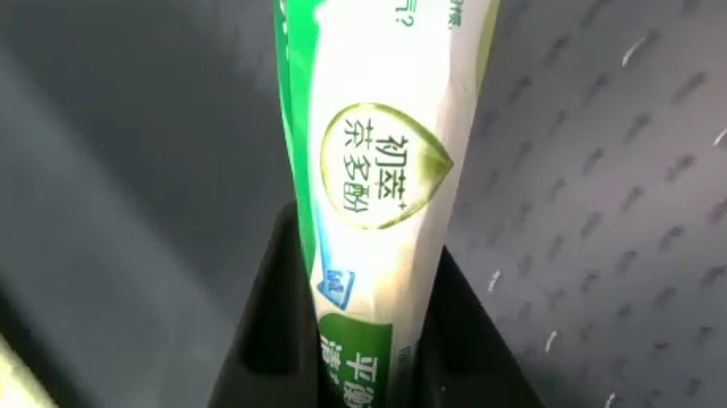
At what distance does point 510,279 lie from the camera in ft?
1.058

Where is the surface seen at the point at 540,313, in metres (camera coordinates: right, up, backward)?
(0.106, -0.067, -0.319)

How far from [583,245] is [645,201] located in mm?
40

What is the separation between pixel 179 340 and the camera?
282 millimetres

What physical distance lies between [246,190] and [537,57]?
20.1 centimetres

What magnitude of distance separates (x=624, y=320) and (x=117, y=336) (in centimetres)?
27.4

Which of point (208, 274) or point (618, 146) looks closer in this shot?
point (618, 146)

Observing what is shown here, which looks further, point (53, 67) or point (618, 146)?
point (53, 67)

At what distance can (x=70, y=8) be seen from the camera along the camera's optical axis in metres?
0.385

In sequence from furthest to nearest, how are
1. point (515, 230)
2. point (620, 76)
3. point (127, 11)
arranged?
point (127, 11) > point (515, 230) > point (620, 76)

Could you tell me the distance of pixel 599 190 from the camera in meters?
0.267

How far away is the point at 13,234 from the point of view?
277mm

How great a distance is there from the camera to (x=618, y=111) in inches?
9.72

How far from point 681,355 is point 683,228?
74 mm

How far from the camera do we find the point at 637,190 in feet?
0.839

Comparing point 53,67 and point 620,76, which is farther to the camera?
point 53,67

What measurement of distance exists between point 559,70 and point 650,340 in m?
0.151

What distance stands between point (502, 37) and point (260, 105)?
0.185 metres

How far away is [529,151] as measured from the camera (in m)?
0.280

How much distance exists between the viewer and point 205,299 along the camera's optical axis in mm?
302

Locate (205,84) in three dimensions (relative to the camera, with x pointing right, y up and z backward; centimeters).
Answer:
(-11.7, 8.9, -38.2)

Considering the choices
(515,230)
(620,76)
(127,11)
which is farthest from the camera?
(127,11)

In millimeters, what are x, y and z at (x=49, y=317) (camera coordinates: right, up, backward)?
(-168, -60, -261)
